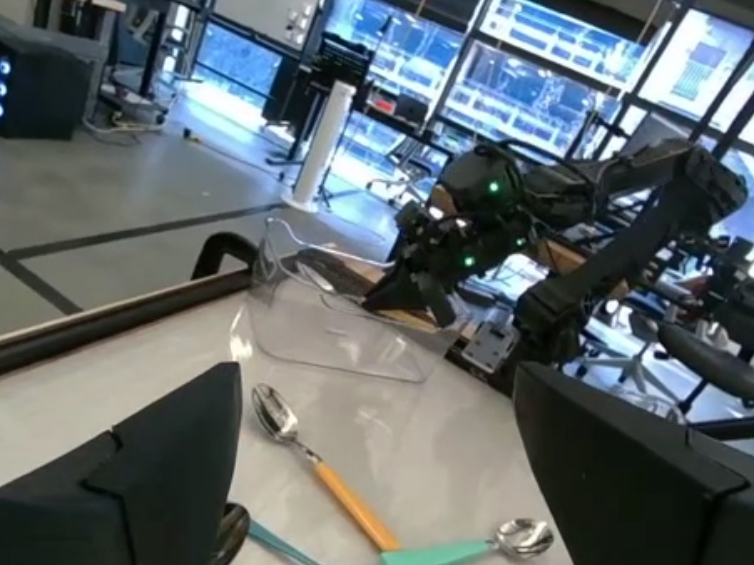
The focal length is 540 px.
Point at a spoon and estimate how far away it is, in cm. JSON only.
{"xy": [275, 413], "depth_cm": 49.2}
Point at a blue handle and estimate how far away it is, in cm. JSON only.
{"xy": [259, 532], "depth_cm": 38.9}
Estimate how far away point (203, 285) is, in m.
0.652
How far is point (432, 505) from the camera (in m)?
0.492
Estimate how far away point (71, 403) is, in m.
0.427
